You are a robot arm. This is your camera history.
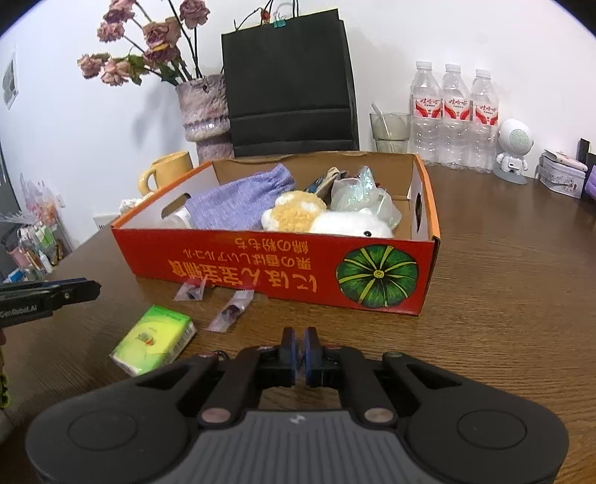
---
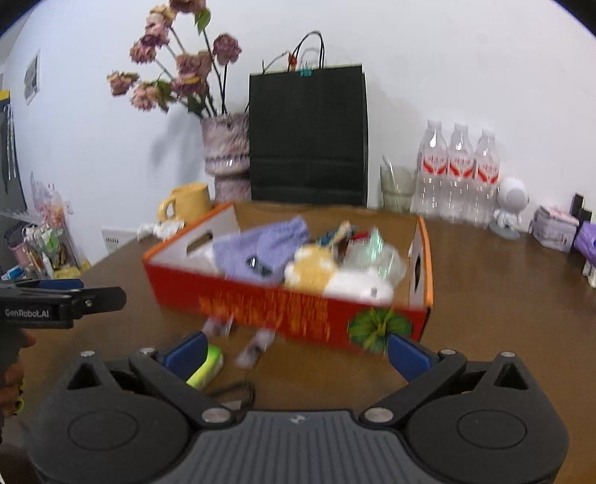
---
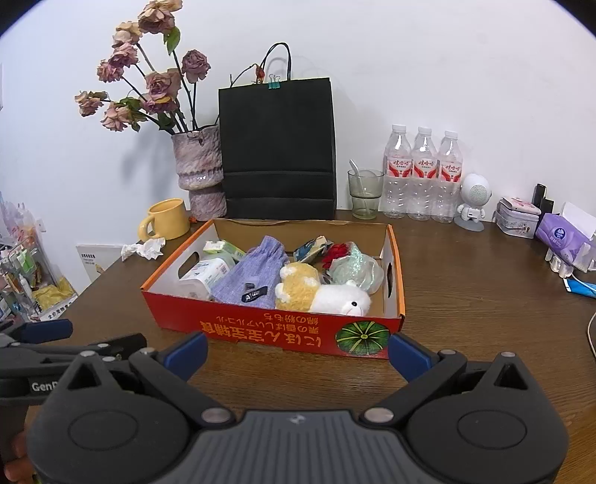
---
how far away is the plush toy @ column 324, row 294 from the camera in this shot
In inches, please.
13.2in

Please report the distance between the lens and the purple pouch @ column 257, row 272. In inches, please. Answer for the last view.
16.5in

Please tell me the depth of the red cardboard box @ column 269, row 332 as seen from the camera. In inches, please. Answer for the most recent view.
12.3in

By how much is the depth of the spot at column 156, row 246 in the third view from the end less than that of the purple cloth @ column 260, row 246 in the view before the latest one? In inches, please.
5.5in

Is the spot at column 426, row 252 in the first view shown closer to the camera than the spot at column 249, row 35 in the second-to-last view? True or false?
true

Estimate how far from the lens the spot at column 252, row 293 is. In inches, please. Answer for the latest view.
15.4in

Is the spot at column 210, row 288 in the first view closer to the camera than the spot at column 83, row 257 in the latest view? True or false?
true

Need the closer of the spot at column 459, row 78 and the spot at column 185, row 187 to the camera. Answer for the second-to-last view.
the spot at column 459, row 78

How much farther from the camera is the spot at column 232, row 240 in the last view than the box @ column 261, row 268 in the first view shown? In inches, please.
12.0in

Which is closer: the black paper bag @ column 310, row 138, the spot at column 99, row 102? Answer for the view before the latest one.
the black paper bag @ column 310, row 138

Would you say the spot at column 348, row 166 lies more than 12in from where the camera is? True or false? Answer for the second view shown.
true

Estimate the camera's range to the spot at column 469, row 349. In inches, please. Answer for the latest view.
11.8in

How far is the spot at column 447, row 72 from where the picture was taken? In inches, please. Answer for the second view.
17.0in

